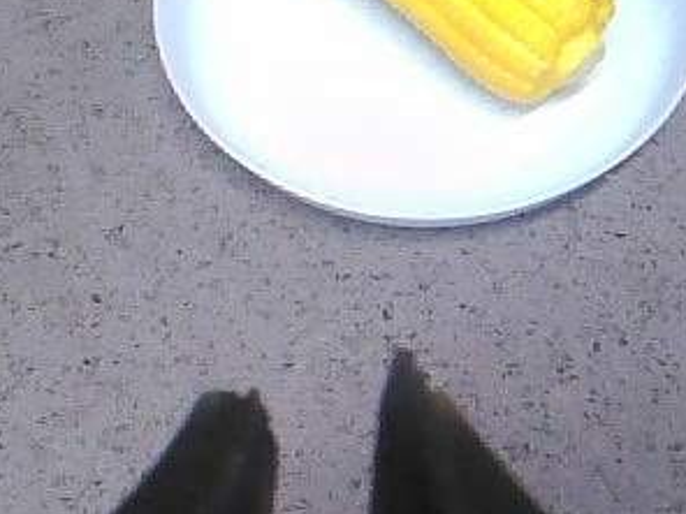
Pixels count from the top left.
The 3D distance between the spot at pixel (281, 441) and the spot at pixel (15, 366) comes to 0.08 metres.
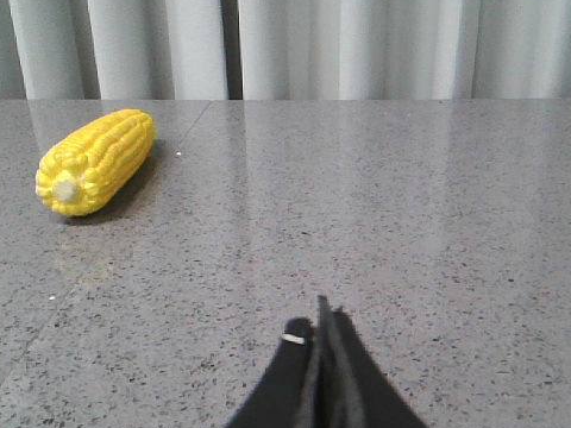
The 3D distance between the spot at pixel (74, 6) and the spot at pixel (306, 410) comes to 0.72 metres.
